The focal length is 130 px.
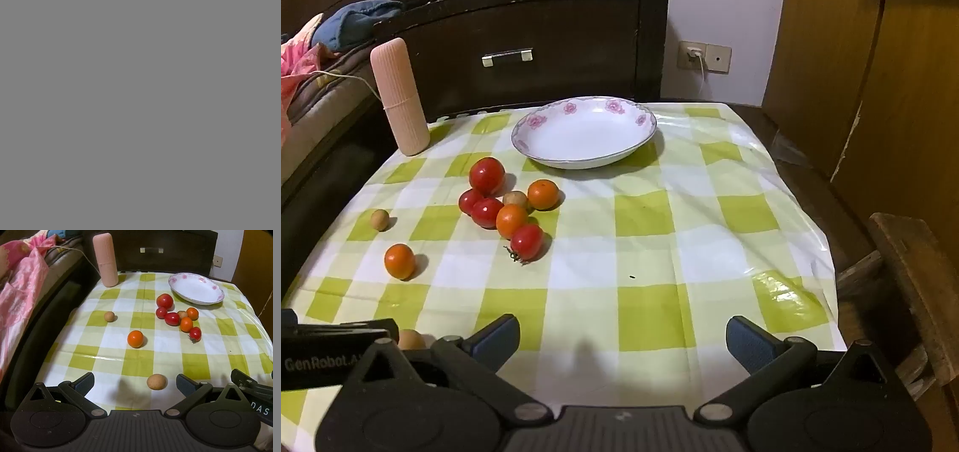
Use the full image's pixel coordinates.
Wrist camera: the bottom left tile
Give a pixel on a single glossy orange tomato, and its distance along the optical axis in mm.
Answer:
(135, 339), 236 mm

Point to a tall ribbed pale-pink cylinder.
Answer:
(105,259)

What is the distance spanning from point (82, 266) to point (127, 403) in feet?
1.757

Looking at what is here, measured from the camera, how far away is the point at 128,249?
409mm

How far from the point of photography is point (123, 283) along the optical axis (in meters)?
0.412

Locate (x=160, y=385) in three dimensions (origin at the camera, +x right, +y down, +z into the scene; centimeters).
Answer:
(3.8, 6.3, 19.3)

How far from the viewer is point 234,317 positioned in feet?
0.943

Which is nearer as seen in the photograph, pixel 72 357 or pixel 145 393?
pixel 145 393

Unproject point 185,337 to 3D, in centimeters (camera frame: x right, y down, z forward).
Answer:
(10.7, -1.6, 26.4)

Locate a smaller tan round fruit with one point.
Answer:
[109,316]

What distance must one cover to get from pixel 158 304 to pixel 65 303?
0.287m

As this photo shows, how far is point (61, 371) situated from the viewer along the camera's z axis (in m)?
0.225

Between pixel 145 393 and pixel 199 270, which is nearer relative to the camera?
pixel 145 393

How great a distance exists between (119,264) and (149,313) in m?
0.331

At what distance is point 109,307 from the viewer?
1.093 feet

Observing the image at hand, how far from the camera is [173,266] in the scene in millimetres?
459

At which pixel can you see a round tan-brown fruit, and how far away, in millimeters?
(156, 381), 193 millimeters

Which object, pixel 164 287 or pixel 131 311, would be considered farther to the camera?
pixel 164 287

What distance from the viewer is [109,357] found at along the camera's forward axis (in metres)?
0.243

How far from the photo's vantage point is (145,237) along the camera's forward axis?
35.9cm

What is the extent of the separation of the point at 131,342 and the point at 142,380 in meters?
0.074
